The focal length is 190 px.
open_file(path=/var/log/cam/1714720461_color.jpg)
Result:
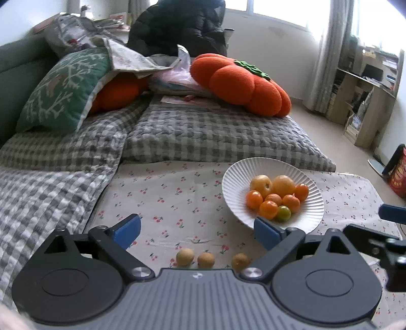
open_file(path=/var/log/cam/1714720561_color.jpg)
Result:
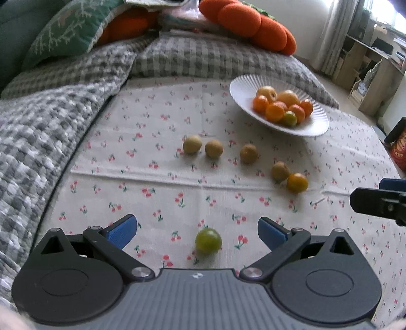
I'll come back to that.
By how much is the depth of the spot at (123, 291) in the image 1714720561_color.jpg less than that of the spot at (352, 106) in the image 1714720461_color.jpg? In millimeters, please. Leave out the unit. 1518
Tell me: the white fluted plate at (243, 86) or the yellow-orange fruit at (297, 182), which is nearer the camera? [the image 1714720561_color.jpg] yellow-orange fruit
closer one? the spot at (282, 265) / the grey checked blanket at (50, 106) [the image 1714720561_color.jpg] spot at (282, 265)
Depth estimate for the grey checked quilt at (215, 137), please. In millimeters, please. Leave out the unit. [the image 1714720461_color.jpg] 454
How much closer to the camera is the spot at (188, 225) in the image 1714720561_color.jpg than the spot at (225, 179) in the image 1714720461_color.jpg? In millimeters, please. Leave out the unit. 145
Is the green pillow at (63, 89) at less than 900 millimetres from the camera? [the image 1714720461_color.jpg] yes
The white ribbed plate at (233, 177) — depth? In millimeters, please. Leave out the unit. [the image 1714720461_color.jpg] 375
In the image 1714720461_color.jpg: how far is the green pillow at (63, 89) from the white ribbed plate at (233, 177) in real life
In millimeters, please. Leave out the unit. 483
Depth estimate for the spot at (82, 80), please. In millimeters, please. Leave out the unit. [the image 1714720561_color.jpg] 350
